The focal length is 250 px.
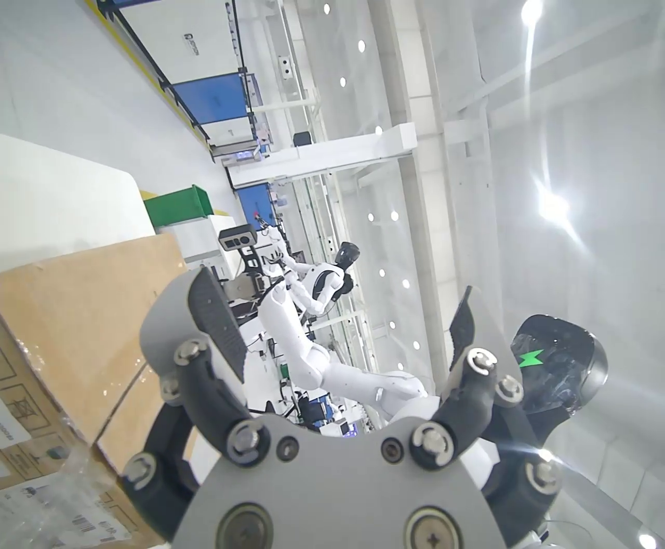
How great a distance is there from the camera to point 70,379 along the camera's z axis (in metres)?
0.15

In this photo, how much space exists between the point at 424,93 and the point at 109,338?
4894 mm

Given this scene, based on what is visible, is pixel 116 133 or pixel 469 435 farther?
pixel 116 133

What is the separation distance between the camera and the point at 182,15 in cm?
200.4

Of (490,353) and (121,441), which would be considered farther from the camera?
(121,441)

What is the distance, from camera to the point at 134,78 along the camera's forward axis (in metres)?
2.21

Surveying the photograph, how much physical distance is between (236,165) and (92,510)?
5882 mm

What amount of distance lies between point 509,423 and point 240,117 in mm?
5085

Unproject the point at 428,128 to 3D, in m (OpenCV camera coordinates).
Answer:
(1.443, -2.374, 3.969)

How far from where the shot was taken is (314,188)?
6140 millimetres

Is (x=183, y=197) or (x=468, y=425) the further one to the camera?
(x=183, y=197)

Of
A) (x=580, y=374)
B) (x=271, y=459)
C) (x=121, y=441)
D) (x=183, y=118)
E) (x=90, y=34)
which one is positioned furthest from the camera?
(x=183, y=118)

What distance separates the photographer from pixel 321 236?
625.1 centimetres

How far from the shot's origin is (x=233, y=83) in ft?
10.39

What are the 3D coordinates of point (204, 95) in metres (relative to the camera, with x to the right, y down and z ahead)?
(-1.867, -2.466, 3.296)

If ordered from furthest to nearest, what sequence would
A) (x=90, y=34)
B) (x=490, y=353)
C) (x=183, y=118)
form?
1. (x=183, y=118)
2. (x=90, y=34)
3. (x=490, y=353)

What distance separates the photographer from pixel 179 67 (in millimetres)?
2644

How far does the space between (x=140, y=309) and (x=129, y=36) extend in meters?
3.64

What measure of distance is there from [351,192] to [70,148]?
5435mm

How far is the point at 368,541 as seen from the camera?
42mm

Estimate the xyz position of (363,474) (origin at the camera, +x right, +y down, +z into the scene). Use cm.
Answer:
(0.5, 4.3, 5.2)

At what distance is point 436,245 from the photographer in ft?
14.44

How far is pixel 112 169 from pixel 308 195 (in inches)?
229.65
